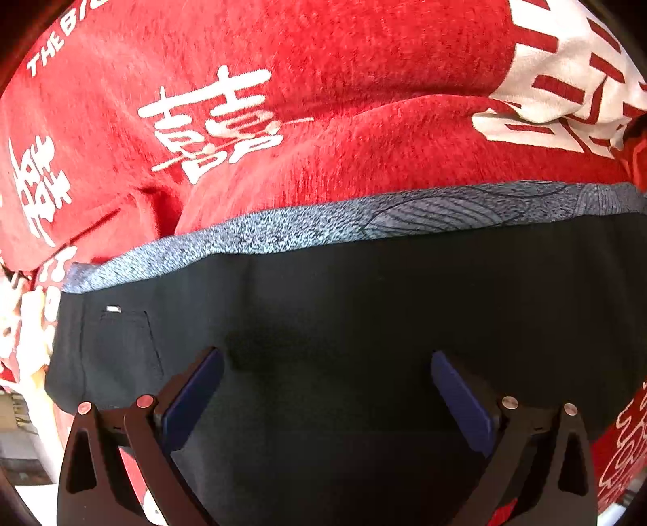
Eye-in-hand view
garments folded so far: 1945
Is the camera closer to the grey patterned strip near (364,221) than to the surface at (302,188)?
yes
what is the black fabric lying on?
on the red printed cloth
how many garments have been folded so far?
1945 garments have been folded so far.
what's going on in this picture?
two dark gripper jaws are over a piece of black fabric with a patterned grey-blue band, which is lying on red cloth printed with white characters.
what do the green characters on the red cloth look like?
the characters on the red cloth are white, not green, and they look like chinese-style writing.
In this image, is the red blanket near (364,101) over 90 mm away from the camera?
yes
